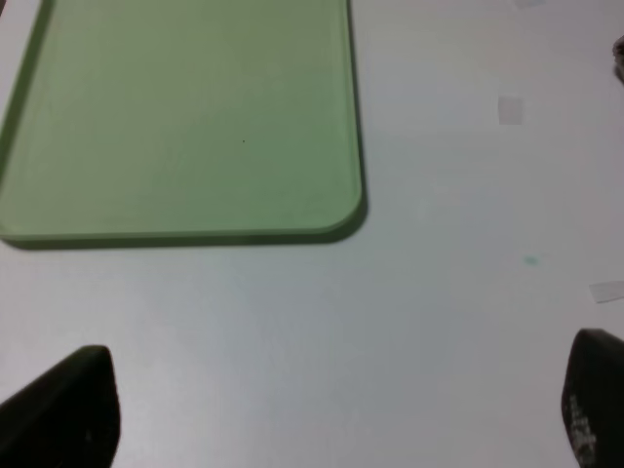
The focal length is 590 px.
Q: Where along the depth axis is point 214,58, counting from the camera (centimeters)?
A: 48.8
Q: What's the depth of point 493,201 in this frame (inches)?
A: 16.4
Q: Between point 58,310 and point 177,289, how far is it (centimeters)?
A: 7.4
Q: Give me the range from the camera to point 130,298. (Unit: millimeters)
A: 379
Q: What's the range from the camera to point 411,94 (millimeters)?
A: 472
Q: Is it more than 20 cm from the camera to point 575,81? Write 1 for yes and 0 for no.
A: 1
